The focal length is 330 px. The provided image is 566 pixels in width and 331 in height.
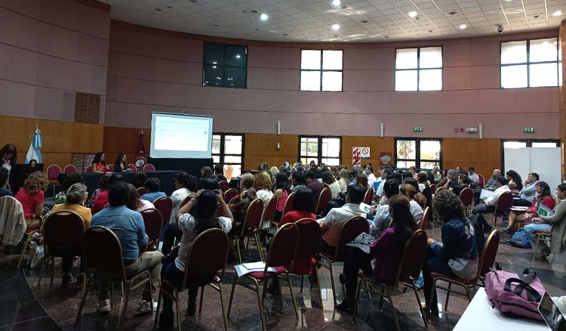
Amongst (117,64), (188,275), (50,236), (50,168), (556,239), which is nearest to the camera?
(188,275)

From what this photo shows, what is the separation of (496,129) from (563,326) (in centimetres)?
1250

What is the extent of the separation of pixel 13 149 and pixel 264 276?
6.66m

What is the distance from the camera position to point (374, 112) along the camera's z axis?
41.8 feet

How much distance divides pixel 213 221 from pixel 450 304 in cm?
262

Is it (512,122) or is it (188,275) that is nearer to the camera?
(188,275)

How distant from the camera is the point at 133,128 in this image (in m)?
11.6

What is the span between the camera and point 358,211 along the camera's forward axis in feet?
11.2

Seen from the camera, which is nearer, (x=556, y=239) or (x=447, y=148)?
(x=556, y=239)

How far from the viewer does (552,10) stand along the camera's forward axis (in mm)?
9484

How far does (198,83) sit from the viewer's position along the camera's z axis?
41.2 ft

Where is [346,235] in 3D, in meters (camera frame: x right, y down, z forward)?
(0.61, 0.68, 3.24)

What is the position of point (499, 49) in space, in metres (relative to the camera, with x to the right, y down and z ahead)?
(7.56, -4.03, 11.63)

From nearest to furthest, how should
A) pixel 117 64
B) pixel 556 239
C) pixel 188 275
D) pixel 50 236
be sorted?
pixel 188 275 < pixel 50 236 < pixel 556 239 < pixel 117 64

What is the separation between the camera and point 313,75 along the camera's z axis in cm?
1321

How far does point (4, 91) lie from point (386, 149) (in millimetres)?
11687

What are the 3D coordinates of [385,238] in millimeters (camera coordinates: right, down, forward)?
(844, 601, 2756)

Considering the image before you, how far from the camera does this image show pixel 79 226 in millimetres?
3164

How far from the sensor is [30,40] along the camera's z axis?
28.5ft

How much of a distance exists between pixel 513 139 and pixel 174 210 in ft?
38.7

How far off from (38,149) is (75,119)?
4.57 ft

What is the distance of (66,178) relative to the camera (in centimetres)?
445

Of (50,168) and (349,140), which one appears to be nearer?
(50,168)
